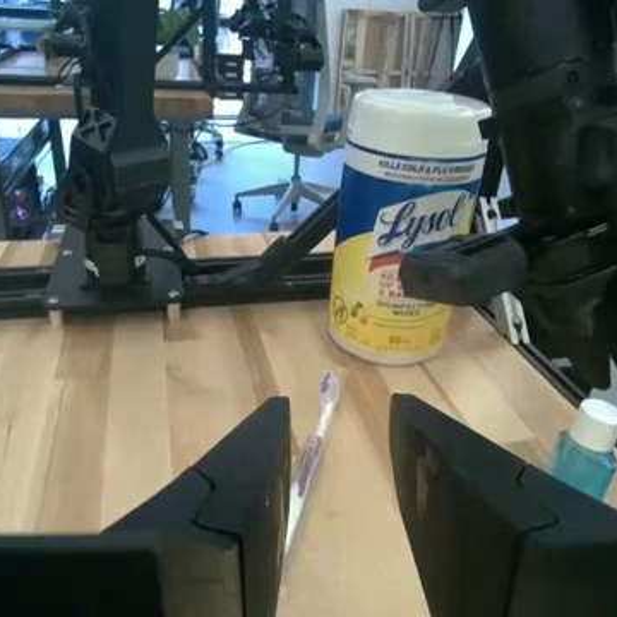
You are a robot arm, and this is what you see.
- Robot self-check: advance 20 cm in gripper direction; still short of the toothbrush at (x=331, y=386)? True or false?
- true
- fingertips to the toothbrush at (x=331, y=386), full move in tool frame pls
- right: 1.7 cm; down: 14.4 cm; forward: 28.9 cm
